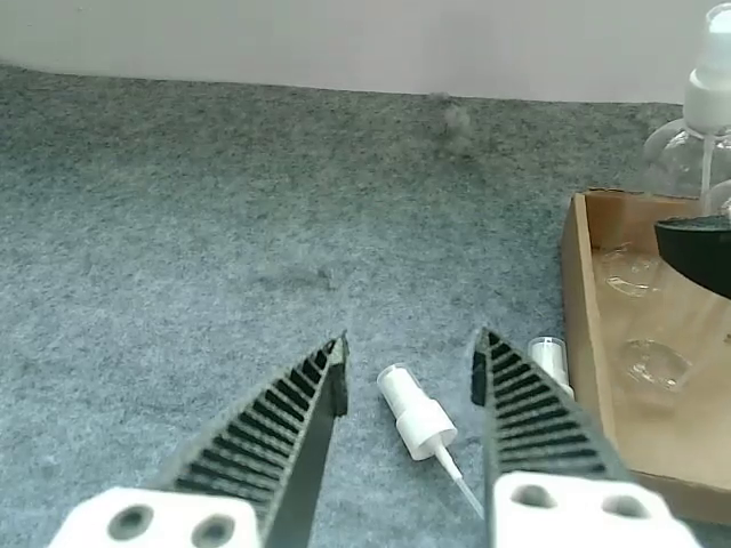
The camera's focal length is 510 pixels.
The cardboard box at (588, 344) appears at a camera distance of 22.1 centimeters.
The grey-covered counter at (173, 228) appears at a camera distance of 32.4 centimeters.
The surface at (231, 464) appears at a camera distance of 8.8 centimeters.
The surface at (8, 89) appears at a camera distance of 42.5 centimeters.
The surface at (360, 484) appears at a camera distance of 22.2 centimeters.
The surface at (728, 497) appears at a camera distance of 18.9 centimeters.
